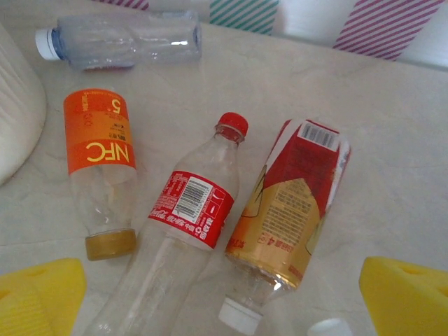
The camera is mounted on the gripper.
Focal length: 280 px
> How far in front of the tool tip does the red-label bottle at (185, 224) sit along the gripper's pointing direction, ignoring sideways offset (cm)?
9.9
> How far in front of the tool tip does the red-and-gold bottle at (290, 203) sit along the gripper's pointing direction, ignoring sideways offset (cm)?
11.3
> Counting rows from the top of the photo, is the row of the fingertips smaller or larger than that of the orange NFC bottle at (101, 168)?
larger
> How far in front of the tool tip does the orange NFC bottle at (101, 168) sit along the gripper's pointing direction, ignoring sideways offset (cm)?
13.8
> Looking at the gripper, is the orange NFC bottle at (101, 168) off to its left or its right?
left
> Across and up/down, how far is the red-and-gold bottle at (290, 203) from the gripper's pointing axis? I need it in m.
right 0.055, down 0.046
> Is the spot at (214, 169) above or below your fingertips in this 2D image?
above
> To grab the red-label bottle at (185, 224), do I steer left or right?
left
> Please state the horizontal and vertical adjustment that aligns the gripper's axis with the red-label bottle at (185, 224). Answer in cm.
left 2.6, down 5.6
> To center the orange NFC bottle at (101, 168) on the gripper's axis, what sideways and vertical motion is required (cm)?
left 9.9, down 2.8
